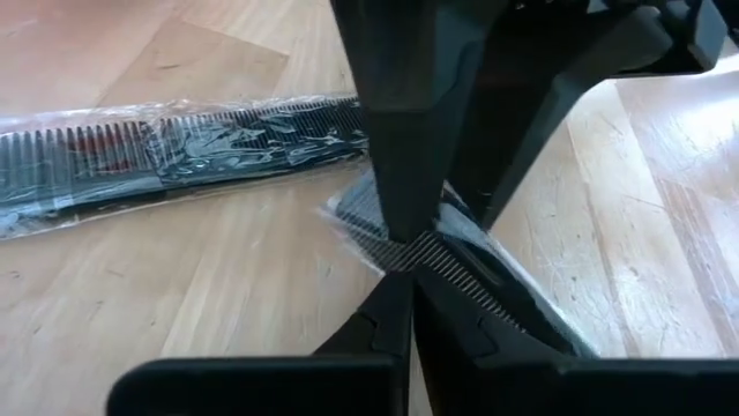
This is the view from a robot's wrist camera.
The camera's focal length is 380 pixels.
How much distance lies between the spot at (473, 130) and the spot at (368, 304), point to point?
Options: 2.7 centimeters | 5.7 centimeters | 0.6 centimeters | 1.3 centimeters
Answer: 5.7 centimeters
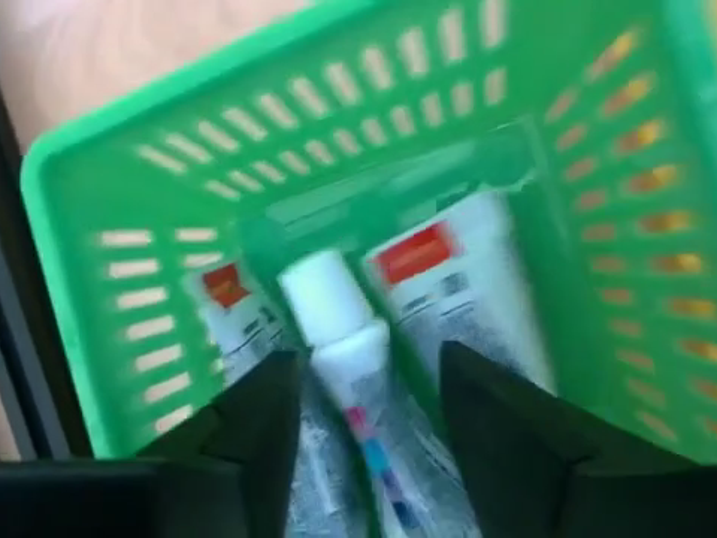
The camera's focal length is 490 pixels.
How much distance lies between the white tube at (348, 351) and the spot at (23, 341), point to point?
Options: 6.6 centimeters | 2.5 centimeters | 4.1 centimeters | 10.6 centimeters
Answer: 10.6 centimeters
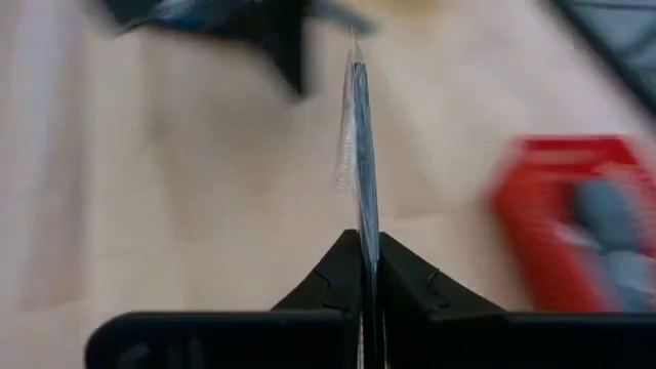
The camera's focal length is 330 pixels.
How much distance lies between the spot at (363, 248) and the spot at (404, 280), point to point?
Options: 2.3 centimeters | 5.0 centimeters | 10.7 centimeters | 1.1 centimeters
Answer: 2.3 centimeters
